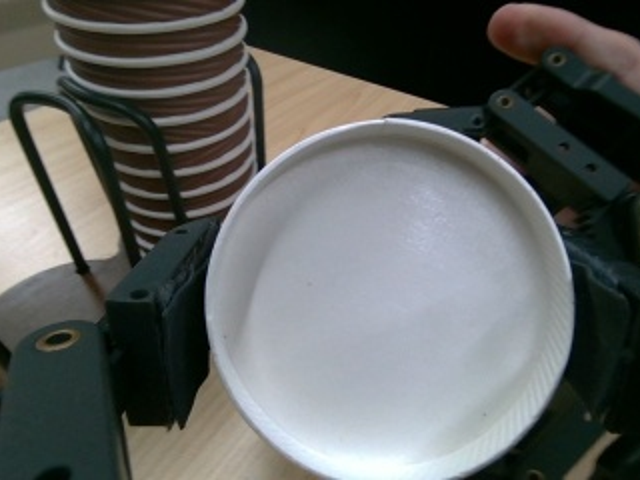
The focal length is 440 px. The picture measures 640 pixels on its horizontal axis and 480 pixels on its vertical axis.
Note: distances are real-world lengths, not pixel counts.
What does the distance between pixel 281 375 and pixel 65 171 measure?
14.67 inches

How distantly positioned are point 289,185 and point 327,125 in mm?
390

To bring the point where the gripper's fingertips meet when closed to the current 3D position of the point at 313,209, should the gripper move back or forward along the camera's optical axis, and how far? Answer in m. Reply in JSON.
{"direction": "back", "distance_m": 0.025}

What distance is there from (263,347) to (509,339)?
48 mm

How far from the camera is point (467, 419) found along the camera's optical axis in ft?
0.264

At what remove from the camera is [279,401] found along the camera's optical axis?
0.275ft

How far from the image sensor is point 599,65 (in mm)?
150

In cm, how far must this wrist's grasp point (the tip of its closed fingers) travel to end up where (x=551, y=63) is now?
9.6

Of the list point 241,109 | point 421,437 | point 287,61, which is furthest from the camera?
point 287,61

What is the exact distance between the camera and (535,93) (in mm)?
150

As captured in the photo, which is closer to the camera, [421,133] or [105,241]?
[421,133]

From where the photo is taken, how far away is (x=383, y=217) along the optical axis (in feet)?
0.284

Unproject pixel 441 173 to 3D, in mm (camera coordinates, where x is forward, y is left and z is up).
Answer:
(85, -24, 13)

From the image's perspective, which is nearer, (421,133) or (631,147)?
(421,133)

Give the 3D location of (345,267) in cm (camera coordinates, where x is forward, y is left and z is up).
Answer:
(8.7, -0.5, -0.5)

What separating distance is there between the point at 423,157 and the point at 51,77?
99.65 inches

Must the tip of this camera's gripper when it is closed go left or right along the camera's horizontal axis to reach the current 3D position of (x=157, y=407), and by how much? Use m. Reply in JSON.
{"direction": "left", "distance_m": 0.040}

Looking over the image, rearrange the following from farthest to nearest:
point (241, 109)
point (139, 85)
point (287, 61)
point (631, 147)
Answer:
point (287, 61), point (241, 109), point (139, 85), point (631, 147)

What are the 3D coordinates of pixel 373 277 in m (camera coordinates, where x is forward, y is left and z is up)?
(0.086, -0.011, -0.007)

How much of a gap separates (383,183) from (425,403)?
0.043 meters

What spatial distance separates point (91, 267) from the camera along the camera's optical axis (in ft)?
0.912

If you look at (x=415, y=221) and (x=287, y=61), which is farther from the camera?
(x=287, y=61)

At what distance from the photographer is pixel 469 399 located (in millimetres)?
81

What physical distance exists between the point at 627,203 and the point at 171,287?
0.128 m

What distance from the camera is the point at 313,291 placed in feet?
0.285

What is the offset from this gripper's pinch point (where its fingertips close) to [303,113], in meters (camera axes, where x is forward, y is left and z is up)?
(0.367, 0.030, 0.142)

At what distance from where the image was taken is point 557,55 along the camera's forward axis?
0.475 feet
